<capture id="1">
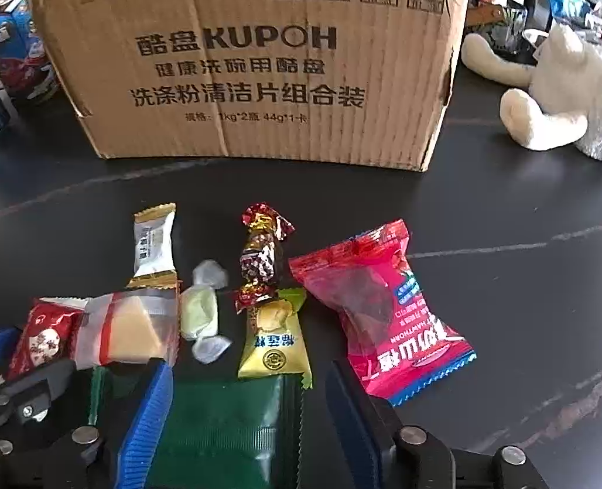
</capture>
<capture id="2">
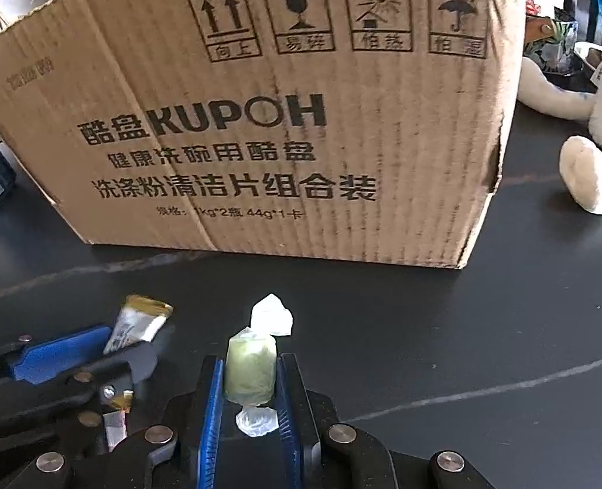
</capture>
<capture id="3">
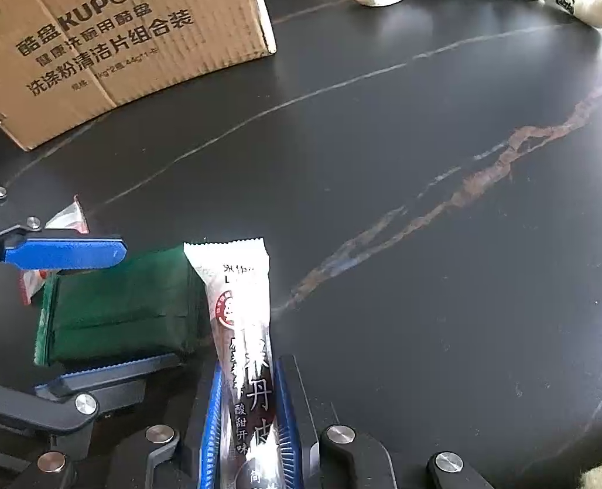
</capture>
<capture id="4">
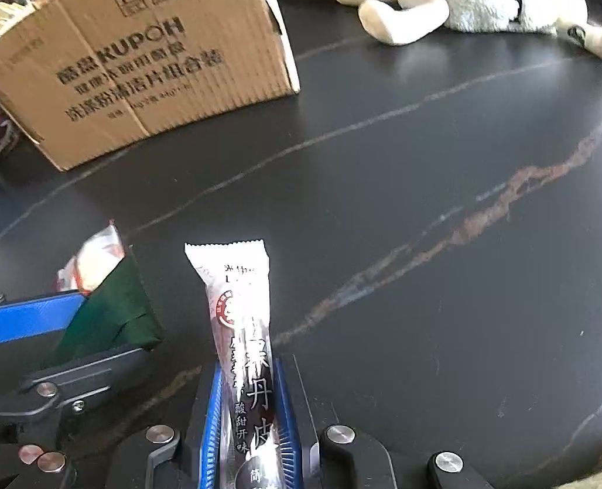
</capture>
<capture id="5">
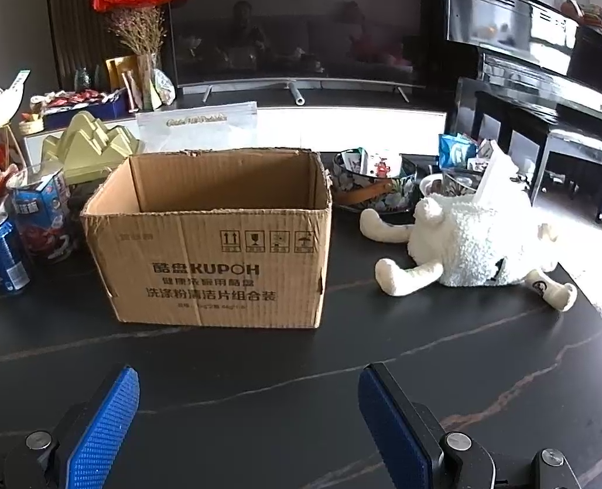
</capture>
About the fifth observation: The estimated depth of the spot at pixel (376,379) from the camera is 4 in.
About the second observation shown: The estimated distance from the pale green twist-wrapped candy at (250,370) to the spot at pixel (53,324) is 6 in.
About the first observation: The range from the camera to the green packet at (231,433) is 5 in.
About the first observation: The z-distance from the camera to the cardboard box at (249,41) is 6 in.
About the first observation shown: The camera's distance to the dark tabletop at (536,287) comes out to 7 in.
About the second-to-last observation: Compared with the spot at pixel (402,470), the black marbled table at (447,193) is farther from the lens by 5 in.
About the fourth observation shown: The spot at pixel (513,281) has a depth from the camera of 6 in.
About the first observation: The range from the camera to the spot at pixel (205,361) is 6 in.
